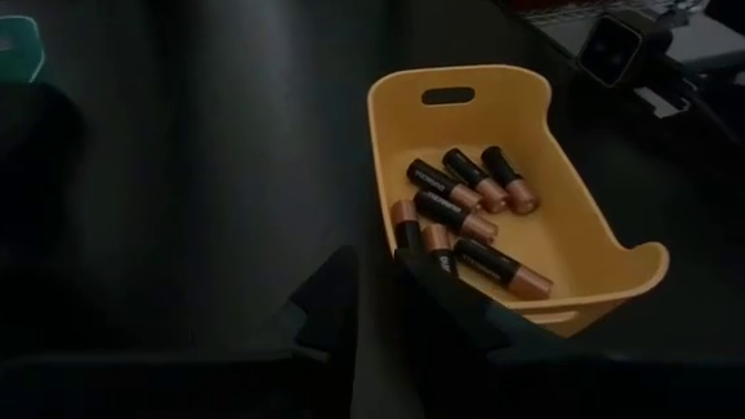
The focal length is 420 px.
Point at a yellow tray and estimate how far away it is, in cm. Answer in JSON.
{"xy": [560, 239], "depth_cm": 22.2}
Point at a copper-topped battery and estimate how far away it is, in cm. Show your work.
Location: (425, 175)
Edges: (409, 166), (479, 207)
Apparent span = √((479 - 409)² + (207 - 166)²) = 81 px
Physical span ≈ 4.9 cm
Distance = focal length · physical span / apparent span = 420 · 4.9 / 81 = 25.4 cm
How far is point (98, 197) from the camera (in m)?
0.277
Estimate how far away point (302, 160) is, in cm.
29.3
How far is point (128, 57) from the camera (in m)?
0.403
